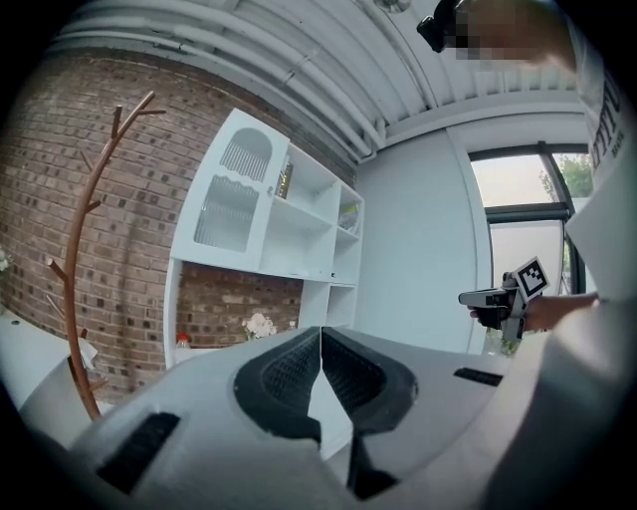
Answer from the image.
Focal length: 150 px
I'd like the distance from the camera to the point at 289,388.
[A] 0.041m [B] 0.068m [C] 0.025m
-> [B] 0.068m
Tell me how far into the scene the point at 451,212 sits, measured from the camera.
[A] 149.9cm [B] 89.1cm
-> [B] 89.1cm
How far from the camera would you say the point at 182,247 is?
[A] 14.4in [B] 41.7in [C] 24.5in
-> [A] 14.4in
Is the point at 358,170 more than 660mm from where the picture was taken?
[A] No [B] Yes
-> [B] Yes
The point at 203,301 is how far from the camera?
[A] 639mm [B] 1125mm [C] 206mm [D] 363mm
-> [A] 639mm
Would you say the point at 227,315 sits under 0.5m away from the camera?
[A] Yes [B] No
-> [B] No
